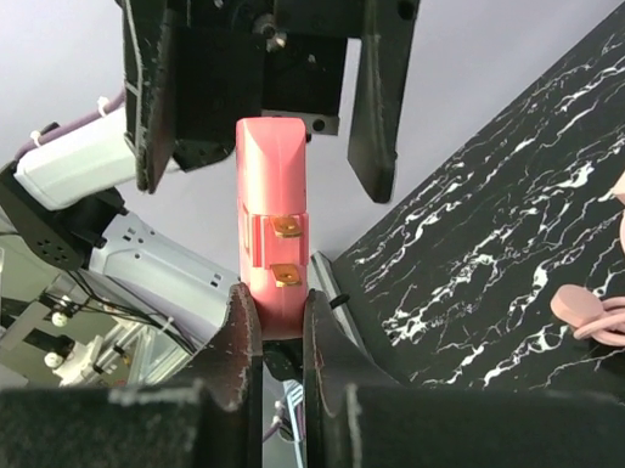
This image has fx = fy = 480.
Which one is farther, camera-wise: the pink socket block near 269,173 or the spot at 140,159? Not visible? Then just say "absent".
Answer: The spot at 140,159
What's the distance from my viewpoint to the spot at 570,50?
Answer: Around 0.735 m
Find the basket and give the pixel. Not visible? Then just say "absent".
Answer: absent
